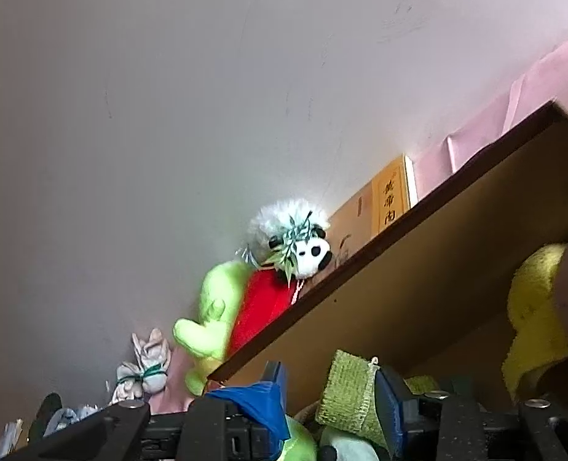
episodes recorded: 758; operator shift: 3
1. Depth of the green cloth roll at (350, 396) from the viewer?
Roughly 24.4 cm
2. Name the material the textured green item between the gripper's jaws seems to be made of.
woven or knitted fabric
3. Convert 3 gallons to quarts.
12 quarts
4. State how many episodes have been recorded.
758 episodes
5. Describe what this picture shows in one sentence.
A tilted view past dark gripper parts shows a brown box-like edge with soft items inside, and a panda toy, a light green plush and a book with Chinese characters beyond it against a plain wall.
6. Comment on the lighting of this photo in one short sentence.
The light is uneven, with a brighter wall at the top and darker areas toward the bottom.
